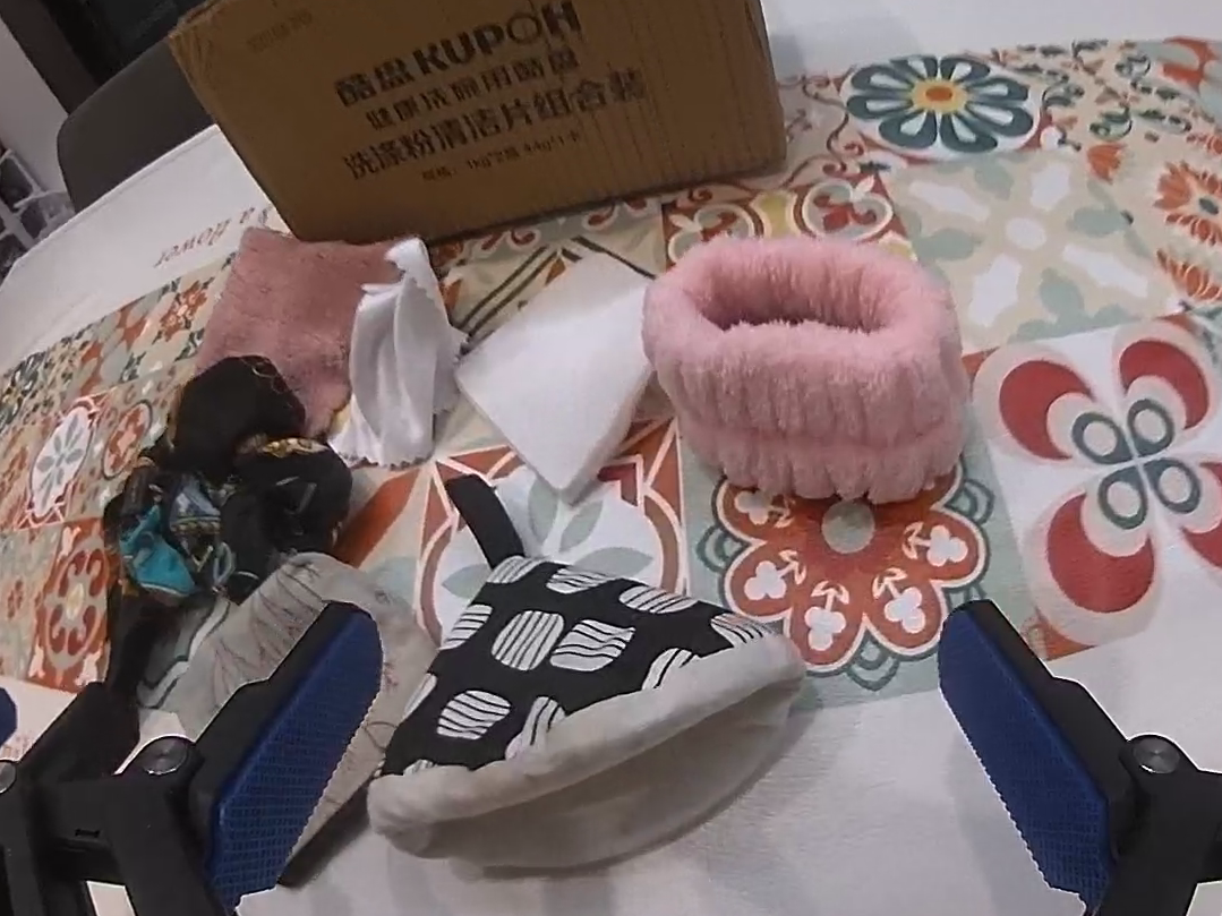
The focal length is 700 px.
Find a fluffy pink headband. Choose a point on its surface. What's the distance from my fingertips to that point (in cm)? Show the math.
Where the fingertips would meet: at (665, 598), depth ≈ 12.9 cm
Fluffy pink headband: at (808, 364), depth ≈ 15.9 cm
Ahead = object depth - fingertip depth = 15.9 - 12.9 = 3.0 cm
Right of the fingertips ≈ 3.3 cm
Down from the fingertips ≈ -4.6 cm
Total distance = √(ahead² + right² + down²) = √(3.0² + 3.3² + (-4.6)²) = 6.4 cm
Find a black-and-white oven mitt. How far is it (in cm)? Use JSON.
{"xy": [581, 716], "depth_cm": 12.6}
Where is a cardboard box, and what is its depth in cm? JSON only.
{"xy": [531, 31], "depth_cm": 22.2}
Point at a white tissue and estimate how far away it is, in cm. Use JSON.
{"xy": [406, 343], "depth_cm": 23.4}
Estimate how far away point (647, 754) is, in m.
0.135
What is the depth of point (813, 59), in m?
0.330
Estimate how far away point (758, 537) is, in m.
0.193
